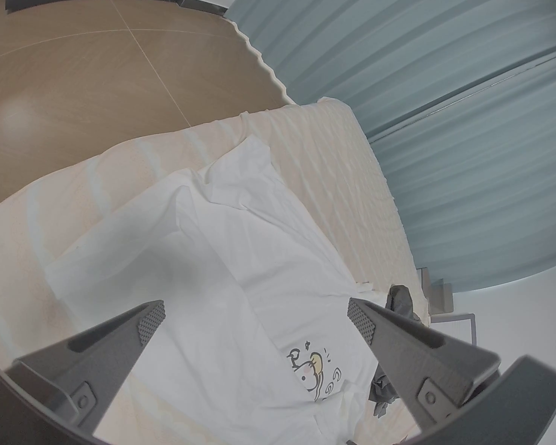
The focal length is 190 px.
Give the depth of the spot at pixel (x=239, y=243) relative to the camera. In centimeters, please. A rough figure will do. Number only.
27

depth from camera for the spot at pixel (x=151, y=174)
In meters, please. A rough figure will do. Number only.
0.20

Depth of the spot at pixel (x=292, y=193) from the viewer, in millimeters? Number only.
389

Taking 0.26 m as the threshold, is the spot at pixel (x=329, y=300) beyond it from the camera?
yes

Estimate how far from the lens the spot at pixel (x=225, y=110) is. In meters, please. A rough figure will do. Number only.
0.90

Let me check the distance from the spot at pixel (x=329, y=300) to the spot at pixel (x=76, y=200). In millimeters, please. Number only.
443

